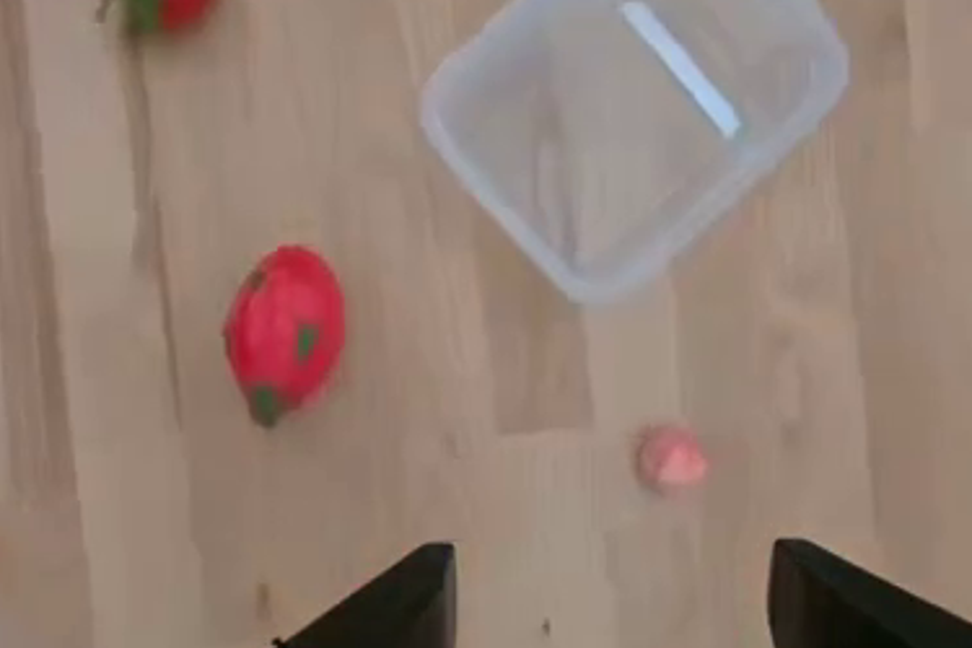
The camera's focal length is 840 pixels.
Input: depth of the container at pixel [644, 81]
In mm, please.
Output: 410 mm.
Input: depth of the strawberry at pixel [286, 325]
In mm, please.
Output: 338 mm.
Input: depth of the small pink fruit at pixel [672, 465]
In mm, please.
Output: 401 mm.
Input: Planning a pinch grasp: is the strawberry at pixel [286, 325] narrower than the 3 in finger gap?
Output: Yes.
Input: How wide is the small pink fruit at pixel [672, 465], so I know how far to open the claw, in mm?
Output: 33 mm.
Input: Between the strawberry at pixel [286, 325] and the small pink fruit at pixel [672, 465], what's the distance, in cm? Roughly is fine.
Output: 19 cm.
